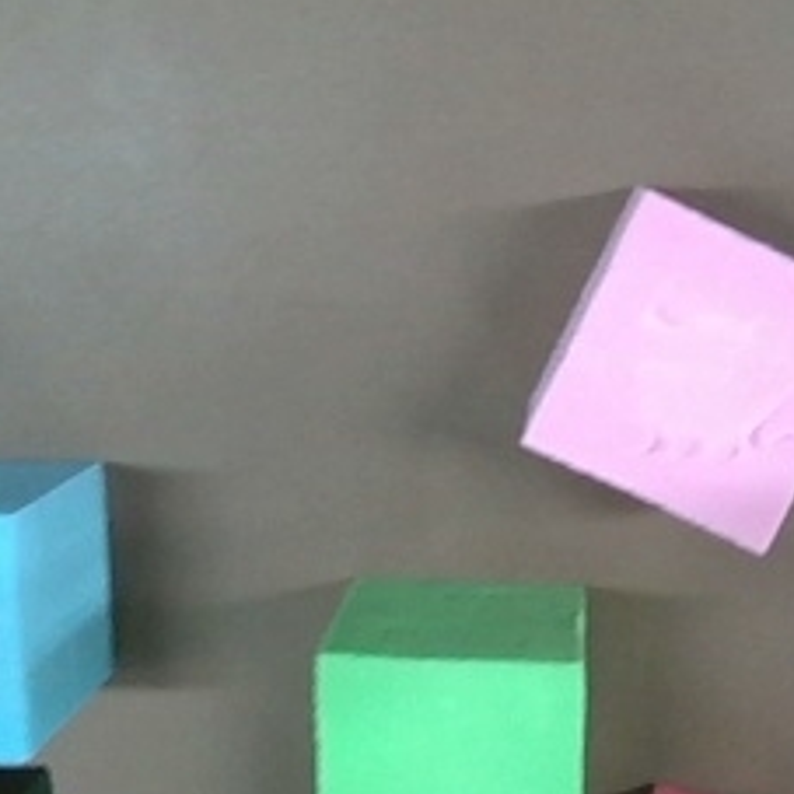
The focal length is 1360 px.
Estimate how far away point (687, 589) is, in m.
0.37
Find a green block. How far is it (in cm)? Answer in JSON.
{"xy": [452, 743], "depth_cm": 31.2}
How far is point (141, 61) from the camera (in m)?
0.35
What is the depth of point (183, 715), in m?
0.38
